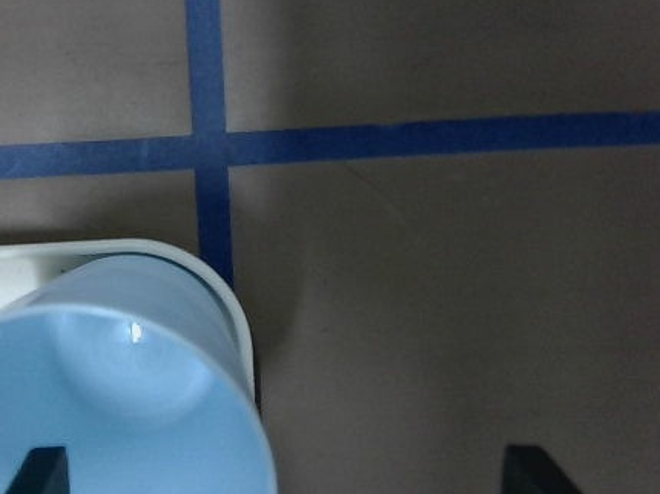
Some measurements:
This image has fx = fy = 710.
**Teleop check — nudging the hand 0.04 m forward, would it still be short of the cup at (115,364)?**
Yes

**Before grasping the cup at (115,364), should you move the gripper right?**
No

